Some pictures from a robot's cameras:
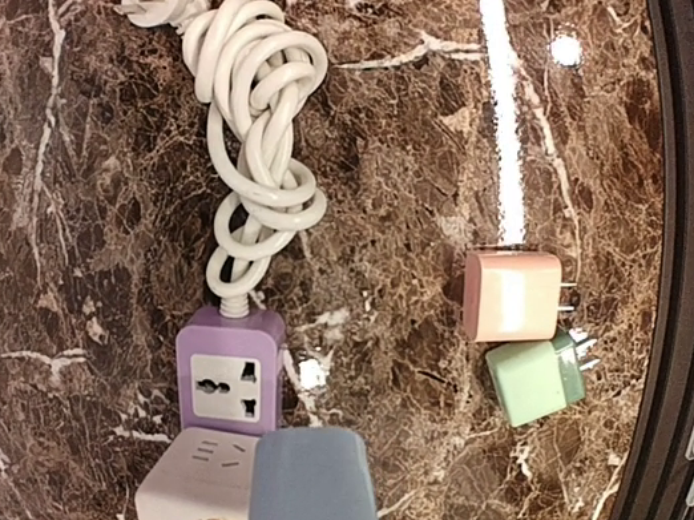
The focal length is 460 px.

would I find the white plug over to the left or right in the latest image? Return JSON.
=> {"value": "left"}
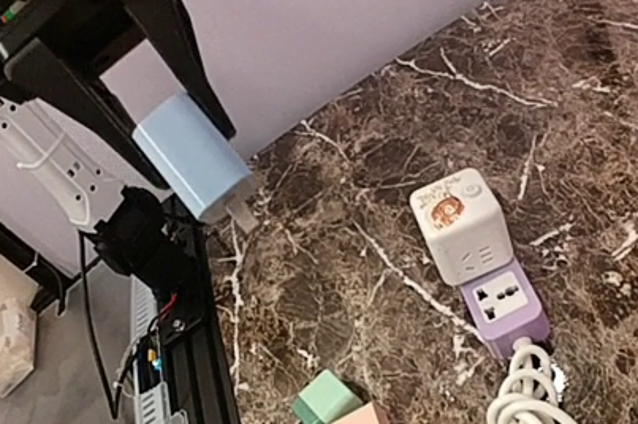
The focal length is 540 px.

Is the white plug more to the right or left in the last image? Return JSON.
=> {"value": "right"}
